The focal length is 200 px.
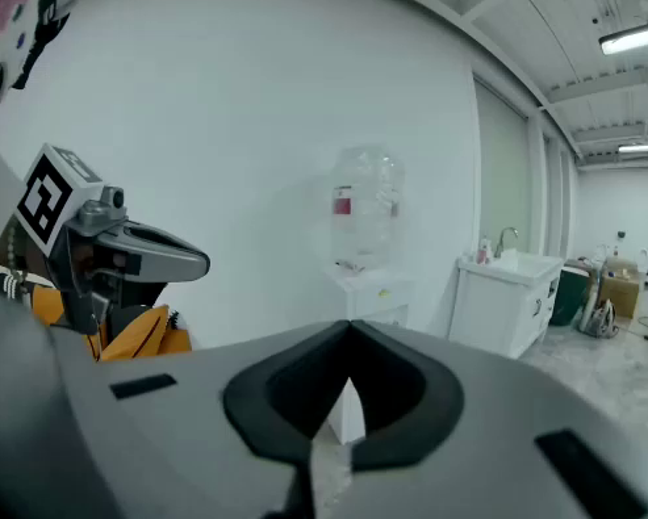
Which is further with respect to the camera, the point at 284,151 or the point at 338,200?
the point at 284,151

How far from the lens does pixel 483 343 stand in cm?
104.1

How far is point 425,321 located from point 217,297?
3.996 ft

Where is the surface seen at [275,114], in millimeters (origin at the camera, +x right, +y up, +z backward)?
(-231, 617, -720)

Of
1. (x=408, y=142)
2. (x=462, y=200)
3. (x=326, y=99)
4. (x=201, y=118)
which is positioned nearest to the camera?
(x=201, y=118)

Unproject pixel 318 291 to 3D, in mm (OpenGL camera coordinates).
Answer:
(-26, -152, -962)

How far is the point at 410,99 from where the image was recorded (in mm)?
845

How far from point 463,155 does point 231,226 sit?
1.463 m

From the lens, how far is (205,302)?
84.1cm

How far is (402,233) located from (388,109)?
0.690m

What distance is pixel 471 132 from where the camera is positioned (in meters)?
1.008

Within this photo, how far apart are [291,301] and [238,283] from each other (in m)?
0.250

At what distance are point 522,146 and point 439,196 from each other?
2.043 metres

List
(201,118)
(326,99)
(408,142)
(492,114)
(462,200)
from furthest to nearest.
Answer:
(492,114), (462,200), (408,142), (326,99), (201,118)

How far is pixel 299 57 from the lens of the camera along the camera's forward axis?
659 mm

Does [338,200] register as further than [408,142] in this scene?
No

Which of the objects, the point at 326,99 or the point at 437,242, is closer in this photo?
the point at 326,99

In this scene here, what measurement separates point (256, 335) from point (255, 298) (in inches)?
7.49

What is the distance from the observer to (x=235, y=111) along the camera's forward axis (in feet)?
2.214

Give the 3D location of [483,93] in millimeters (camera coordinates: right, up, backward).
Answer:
(1559, 1599, -1154)

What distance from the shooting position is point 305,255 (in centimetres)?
90.4

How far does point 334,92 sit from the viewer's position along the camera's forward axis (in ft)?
2.458

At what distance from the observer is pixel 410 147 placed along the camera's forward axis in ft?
3.005
